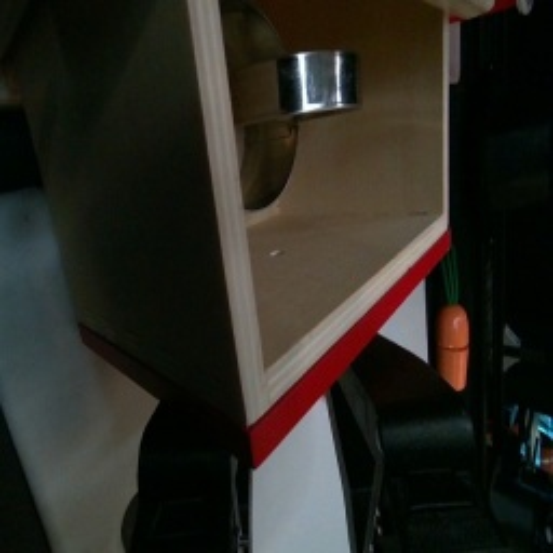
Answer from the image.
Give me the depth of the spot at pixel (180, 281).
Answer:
6.7 cm.
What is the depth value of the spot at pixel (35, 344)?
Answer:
12.0 cm.
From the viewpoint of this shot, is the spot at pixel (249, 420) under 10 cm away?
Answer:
Yes.
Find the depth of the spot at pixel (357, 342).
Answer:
9.1 cm.
